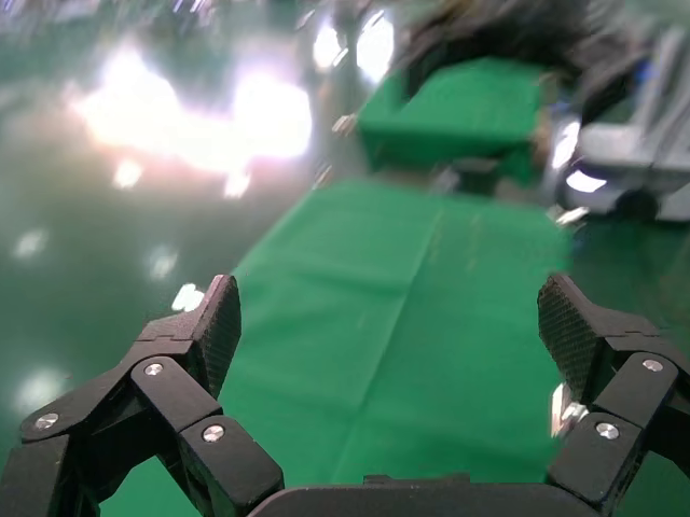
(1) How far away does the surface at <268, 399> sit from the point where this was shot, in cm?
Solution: The depth is 65 cm.
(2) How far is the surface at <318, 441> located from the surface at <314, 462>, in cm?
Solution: About 3 cm.
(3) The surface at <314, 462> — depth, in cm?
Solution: Around 58 cm.
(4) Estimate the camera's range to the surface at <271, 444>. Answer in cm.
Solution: That's 60 cm.
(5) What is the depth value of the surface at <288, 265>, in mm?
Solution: 860 mm or so.
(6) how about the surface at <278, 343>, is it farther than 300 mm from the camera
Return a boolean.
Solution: true
